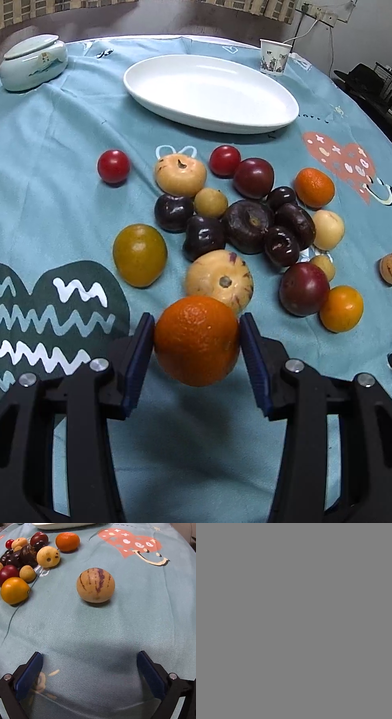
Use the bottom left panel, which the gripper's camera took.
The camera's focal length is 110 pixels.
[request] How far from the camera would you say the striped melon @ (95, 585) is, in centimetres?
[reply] 10.5 centimetres.
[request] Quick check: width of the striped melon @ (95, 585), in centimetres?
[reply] 4.0 centimetres.
